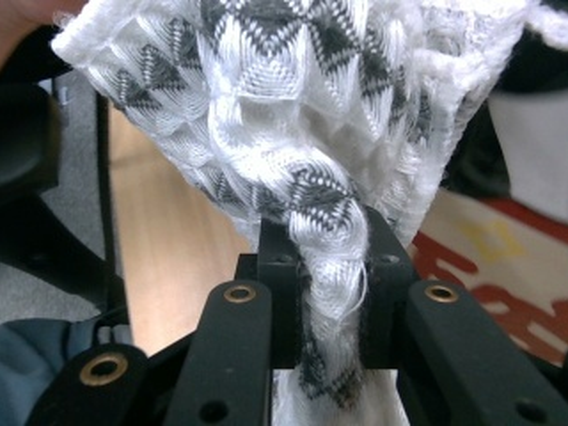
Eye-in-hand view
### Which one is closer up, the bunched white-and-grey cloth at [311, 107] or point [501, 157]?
The bunched white-and-grey cloth at [311, 107] is closest.

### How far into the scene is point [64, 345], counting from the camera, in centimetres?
Around 34.2 cm.

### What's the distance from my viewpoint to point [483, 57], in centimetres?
It's about 7.5 cm away.

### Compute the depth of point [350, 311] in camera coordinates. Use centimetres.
Roughly 7.9 cm from the viewpoint.

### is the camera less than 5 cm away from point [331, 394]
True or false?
False

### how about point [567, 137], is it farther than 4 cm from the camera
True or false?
True

